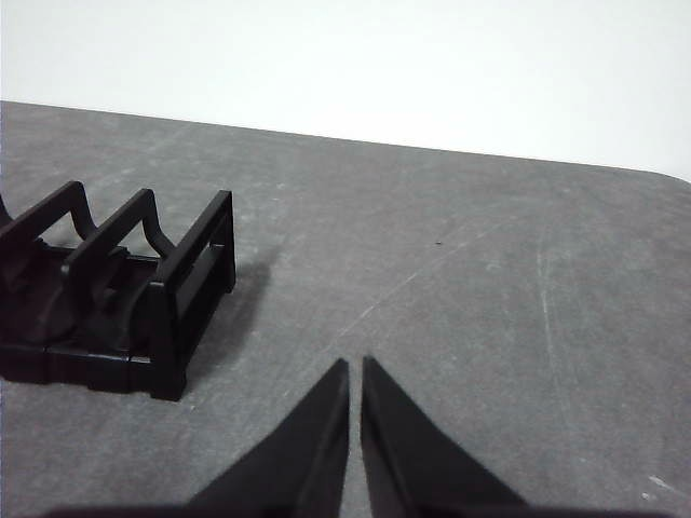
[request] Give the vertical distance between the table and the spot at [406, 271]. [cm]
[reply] 0.0 centimeters.
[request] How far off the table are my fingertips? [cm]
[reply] 13.0 centimeters.
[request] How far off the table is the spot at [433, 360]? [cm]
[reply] 0.0 centimeters.
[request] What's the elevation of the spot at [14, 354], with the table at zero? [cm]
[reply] 2.0 centimeters.
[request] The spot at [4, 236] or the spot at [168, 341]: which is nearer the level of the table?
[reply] The spot at [168, 341].
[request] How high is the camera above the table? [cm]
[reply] 21.8 centimeters.
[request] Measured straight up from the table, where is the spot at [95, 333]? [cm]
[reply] 3.5 centimeters.
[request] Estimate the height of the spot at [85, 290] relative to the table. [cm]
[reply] 5.9 centimeters.
